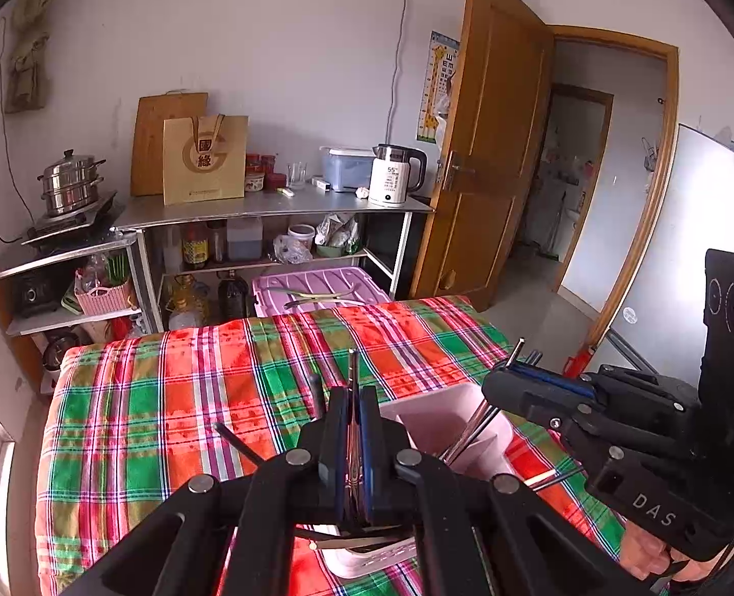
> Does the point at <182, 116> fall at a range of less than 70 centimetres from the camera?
no
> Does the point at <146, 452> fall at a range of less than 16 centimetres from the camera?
no
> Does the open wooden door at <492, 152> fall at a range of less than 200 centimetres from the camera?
yes
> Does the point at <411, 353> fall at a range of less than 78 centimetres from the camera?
yes
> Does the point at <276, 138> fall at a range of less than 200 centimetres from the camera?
yes
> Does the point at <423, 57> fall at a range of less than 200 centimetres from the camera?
yes
